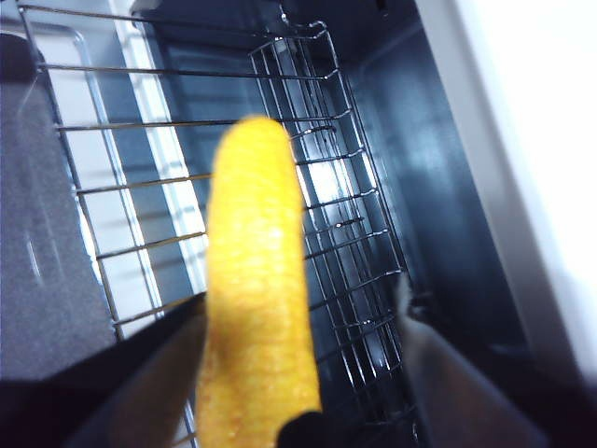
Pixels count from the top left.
Q: From the wrist camera view, how far is the corn from the fingertips?
A: ~37 mm
